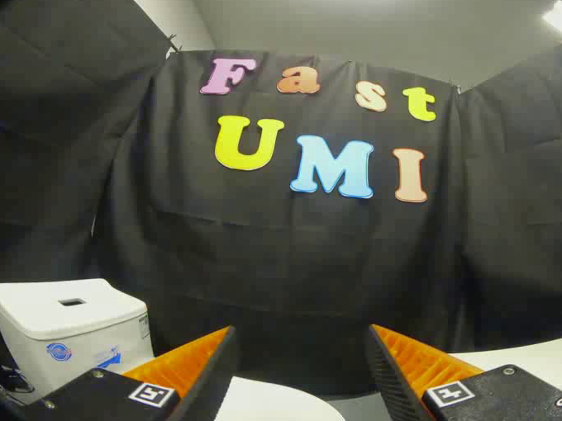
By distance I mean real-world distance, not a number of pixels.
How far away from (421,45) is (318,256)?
279.1 centimetres

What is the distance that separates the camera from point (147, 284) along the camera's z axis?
103.4 centimetres

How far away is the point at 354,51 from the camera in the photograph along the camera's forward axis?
251.8 cm

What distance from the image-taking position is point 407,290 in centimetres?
106.2

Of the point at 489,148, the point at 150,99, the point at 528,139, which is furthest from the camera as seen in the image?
the point at 150,99

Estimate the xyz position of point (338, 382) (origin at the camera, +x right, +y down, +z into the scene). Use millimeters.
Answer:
(234, 895, 968)

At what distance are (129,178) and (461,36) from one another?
3186mm

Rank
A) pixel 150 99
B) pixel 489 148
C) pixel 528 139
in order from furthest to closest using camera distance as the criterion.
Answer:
pixel 150 99 → pixel 489 148 → pixel 528 139

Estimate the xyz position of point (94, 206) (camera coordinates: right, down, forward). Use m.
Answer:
(-0.869, -0.026, 1.039)

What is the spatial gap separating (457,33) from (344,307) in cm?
302.3

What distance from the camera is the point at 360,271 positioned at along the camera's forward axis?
107.6 centimetres

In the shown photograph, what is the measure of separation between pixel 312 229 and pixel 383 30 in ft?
8.664

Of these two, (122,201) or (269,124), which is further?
(269,124)

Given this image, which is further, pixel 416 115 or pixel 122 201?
pixel 416 115

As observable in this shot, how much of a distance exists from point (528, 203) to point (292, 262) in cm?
102.5

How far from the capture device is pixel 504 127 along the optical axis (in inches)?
37.34

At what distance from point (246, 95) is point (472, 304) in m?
1.625

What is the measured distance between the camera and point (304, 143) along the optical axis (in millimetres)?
1242

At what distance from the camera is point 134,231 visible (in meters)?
1.091

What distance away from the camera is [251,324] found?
101.0 centimetres

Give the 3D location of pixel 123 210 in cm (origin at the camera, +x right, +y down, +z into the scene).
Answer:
(-72.8, -0.7, 109.8)

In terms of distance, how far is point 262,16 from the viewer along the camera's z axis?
2.364 metres

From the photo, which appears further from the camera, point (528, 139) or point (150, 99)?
point (150, 99)
